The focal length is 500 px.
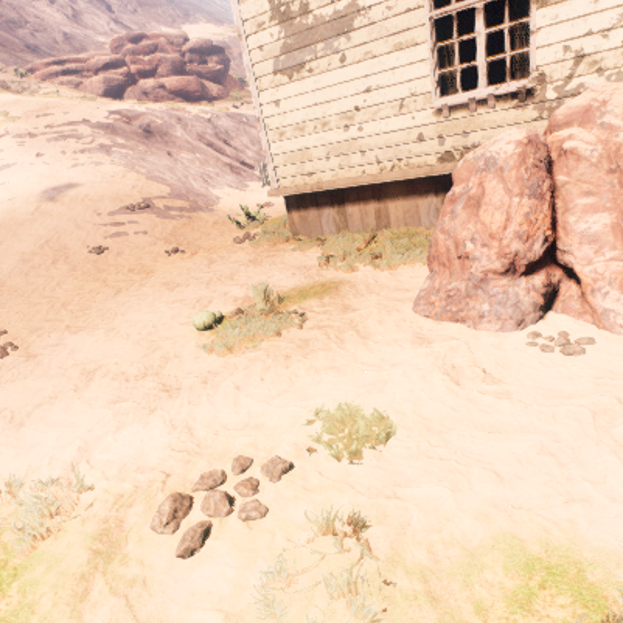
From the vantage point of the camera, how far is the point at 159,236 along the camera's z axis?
13.0 m

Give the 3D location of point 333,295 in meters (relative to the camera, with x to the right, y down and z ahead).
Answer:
(0.27, -0.16, 6.50)

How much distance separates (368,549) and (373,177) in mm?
7139

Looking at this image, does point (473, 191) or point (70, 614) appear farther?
point (473, 191)

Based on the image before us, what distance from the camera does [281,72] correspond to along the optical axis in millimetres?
9010

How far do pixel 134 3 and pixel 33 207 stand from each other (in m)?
59.5

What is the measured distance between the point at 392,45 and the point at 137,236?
7.80m

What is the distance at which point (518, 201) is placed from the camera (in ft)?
14.8

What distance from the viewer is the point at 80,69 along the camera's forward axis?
3130cm

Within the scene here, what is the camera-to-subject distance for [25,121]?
21057 mm

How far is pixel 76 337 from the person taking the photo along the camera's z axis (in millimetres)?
7065

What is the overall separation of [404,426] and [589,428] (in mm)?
1155

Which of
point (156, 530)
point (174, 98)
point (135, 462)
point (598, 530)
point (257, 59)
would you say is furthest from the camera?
point (174, 98)

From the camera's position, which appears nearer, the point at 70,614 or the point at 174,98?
the point at 70,614

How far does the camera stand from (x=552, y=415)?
3255 mm

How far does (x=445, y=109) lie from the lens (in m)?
7.77

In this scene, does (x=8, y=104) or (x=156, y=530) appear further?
(x=8, y=104)

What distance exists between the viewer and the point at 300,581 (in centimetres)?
239

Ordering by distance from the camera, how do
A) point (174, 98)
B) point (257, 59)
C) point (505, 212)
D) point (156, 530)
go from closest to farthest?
point (156, 530) → point (505, 212) → point (257, 59) → point (174, 98)

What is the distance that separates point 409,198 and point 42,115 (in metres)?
19.4

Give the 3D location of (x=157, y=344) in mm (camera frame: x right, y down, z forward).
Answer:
(-1934, 439, 6180)

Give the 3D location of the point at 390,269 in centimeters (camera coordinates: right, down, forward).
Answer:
(109, -54, 704)

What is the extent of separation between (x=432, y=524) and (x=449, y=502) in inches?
6.6
